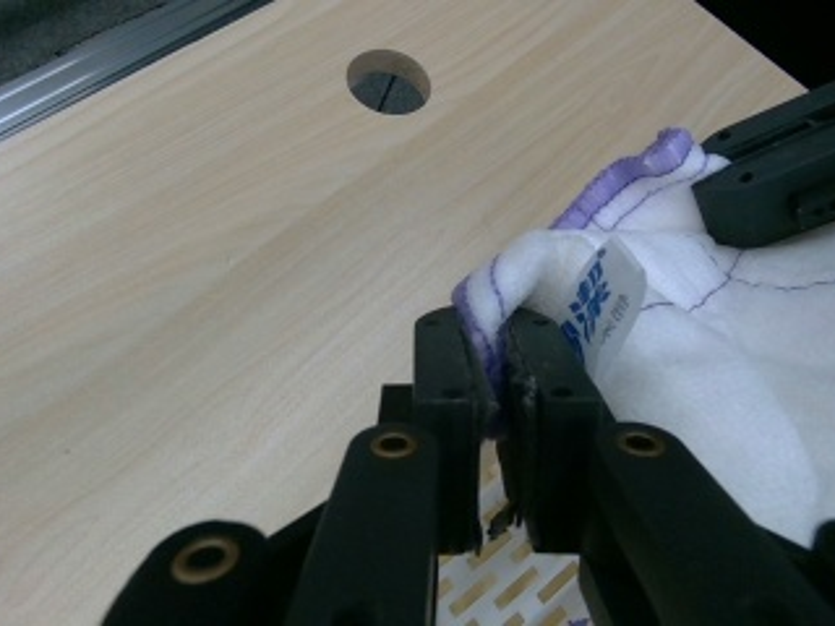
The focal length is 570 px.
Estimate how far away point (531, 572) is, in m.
0.227
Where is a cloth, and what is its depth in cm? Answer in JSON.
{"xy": [802, 358], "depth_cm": 10.3}
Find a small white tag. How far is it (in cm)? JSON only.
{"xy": [606, 290], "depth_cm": 9.5}
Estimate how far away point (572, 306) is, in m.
0.099
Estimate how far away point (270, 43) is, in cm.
31.8
